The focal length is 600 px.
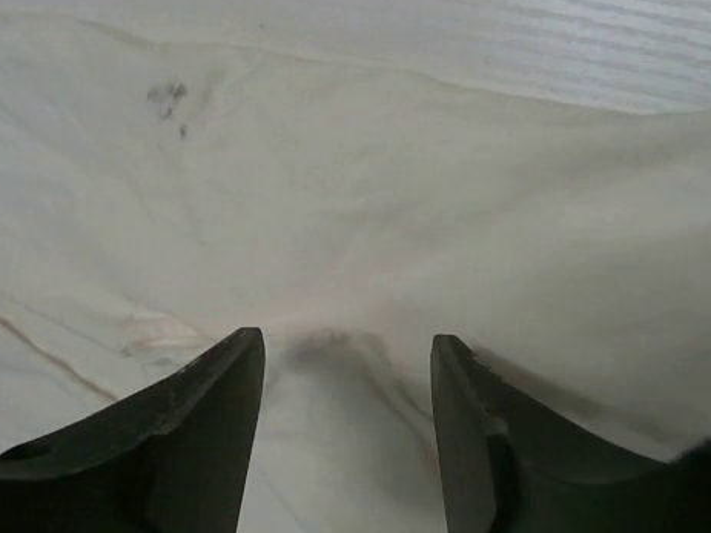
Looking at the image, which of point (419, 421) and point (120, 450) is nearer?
point (120, 450)

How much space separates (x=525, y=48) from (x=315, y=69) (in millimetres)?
67

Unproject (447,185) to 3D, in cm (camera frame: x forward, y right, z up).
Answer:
(17.5, 2.7, 2.4)

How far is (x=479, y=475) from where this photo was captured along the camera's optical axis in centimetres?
8.6

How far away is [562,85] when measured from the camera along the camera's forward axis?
15.6 cm

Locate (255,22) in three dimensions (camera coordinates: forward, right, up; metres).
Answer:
(0.204, -0.033, 0.082)

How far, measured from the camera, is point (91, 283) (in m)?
0.27

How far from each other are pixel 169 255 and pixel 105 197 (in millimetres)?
44

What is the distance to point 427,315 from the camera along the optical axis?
184mm

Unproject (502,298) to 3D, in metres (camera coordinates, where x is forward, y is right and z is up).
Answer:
(0.171, 0.042, -0.009)

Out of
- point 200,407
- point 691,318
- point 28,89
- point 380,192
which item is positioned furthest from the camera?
point 28,89

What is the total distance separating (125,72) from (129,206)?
52 millimetres

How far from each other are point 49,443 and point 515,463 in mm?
61

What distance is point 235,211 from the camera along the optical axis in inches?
8.61

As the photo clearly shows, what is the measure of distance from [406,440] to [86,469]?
141 mm

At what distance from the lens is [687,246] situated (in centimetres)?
14.5

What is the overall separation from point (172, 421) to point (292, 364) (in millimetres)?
125

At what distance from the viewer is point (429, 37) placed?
0.567 ft

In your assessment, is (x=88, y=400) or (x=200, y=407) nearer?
(x=200, y=407)

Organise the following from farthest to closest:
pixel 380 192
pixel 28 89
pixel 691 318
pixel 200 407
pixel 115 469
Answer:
1. pixel 28 89
2. pixel 380 192
3. pixel 691 318
4. pixel 200 407
5. pixel 115 469

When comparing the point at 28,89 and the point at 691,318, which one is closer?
the point at 691,318

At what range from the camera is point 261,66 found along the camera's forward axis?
20.4 cm

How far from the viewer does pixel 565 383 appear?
0.538 feet
